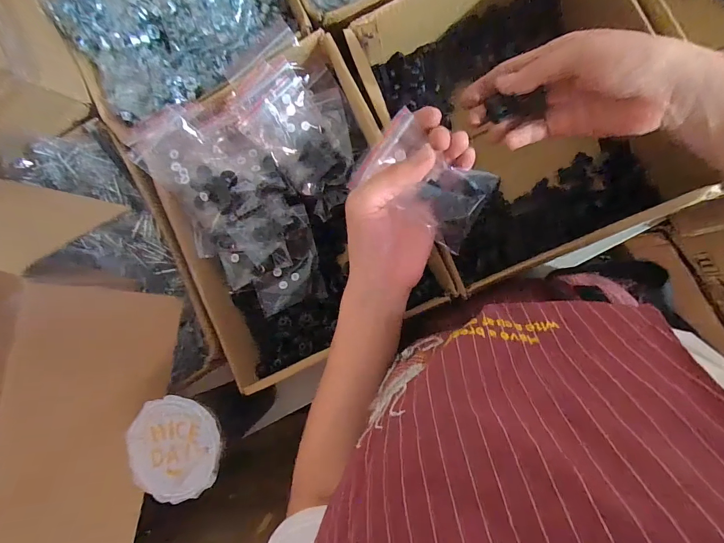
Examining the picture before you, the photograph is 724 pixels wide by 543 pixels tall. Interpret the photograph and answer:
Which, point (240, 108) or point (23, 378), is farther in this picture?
point (240, 108)

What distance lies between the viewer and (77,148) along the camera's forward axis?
0.434 m

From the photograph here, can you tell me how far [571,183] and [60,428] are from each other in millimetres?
603

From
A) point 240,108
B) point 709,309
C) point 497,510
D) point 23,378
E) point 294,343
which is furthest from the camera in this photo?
point 709,309

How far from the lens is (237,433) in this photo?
45.6cm

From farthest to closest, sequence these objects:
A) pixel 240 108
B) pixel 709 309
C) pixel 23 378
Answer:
1. pixel 709 309
2. pixel 240 108
3. pixel 23 378

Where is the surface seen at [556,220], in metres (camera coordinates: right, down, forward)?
(0.231, -0.060, 0.427)

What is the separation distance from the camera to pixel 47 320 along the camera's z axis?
1.009ft

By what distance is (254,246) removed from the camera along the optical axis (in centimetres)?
41.6

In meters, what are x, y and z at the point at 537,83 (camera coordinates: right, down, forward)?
(0.136, -0.146, 0.278)

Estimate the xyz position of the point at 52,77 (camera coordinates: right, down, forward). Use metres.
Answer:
(-0.336, -0.211, 0.390)

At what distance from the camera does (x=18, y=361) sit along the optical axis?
28.5cm

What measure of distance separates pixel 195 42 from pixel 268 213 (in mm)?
211

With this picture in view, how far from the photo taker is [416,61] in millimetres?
429

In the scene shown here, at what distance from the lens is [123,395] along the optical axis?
42.2cm

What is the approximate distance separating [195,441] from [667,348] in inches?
14.08

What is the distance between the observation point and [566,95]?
0.951ft

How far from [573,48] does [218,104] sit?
341 millimetres

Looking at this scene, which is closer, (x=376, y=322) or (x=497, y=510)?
(x=497, y=510)

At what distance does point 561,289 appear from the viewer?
34.6 cm

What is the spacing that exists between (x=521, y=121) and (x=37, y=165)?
1.766 ft

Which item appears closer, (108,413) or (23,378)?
(23,378)

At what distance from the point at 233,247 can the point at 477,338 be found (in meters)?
0.296
